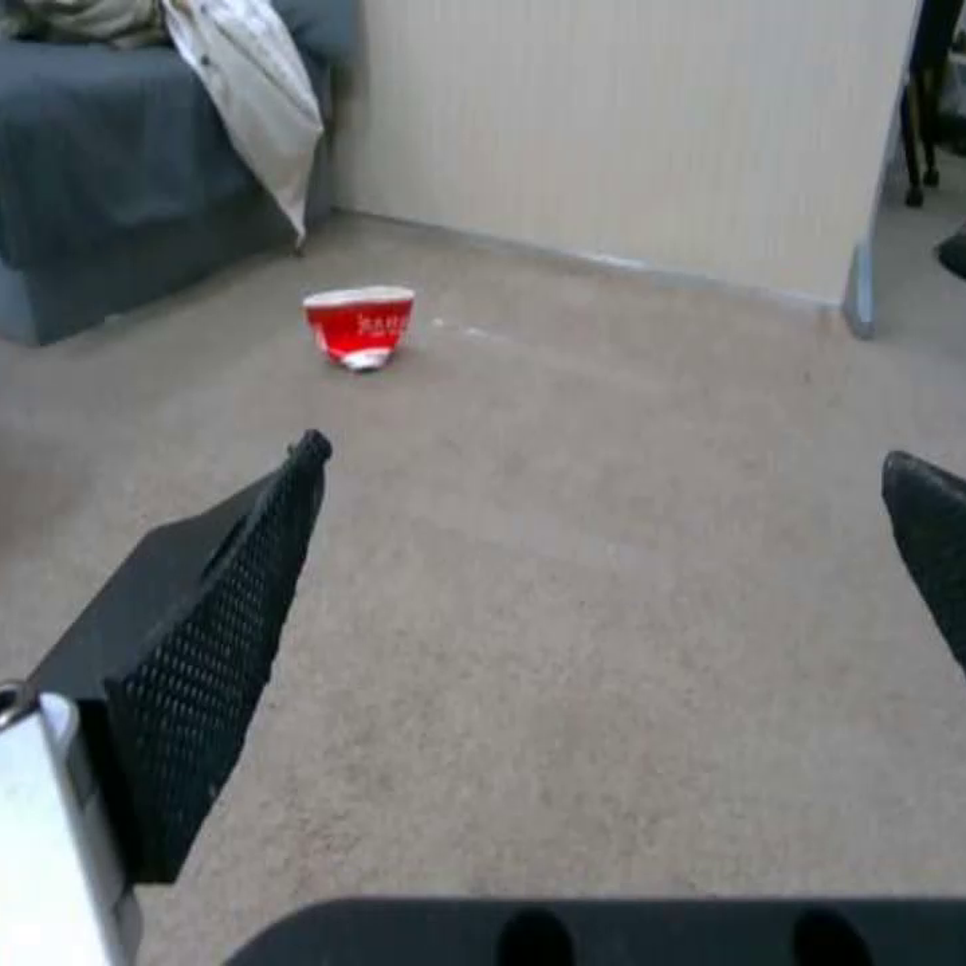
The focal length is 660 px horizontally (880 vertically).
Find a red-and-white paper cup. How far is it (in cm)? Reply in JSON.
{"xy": [356, 324], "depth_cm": 95.4}
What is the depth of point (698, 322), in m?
1.21
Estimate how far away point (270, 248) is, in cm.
132.7
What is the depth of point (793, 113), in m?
1.24
